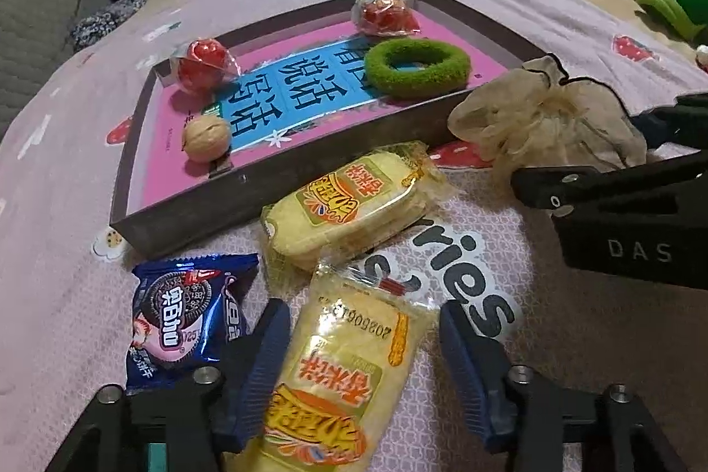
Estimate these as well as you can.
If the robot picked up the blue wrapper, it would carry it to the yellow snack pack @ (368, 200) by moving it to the right in the frame.
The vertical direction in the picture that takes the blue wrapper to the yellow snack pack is up.
